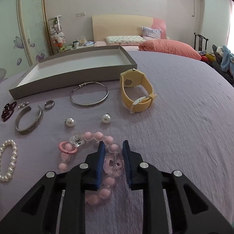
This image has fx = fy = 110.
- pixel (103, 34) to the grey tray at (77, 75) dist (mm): 2035
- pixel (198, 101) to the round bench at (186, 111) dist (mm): 58
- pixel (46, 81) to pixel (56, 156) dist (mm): 163
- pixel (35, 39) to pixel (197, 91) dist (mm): 1966
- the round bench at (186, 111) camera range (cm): 16.7
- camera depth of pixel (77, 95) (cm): 19.7
